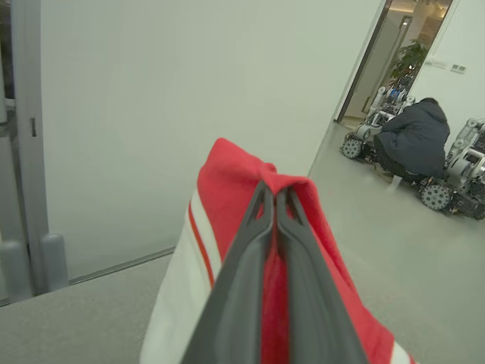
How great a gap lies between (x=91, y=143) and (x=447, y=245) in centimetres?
209.7

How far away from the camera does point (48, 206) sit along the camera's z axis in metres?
0.55

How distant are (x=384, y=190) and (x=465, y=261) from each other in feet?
2.83

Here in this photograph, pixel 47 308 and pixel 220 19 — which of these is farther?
pixel 220 19

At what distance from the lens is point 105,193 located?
0.61 m

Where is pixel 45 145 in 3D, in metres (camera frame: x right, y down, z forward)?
(-0.371, -0.068, 0.489)

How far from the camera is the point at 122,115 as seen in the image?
0.54 m

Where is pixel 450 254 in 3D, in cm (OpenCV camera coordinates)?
(136.8, 47.6, 151.4)

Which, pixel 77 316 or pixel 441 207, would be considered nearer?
pixel 77 316

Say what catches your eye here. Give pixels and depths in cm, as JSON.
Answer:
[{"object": "person", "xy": [414, 142], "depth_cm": 211.2}]

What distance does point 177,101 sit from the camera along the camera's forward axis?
596 millimetres

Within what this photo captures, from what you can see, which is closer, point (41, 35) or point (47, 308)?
point (47, 308)

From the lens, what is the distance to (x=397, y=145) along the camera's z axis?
7.144 ft

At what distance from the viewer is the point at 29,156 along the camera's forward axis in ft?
1.60

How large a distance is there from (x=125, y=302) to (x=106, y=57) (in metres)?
0.42

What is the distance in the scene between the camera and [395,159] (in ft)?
7.25

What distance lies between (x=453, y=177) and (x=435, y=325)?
92.14 inches

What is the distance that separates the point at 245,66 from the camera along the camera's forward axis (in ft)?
2.16
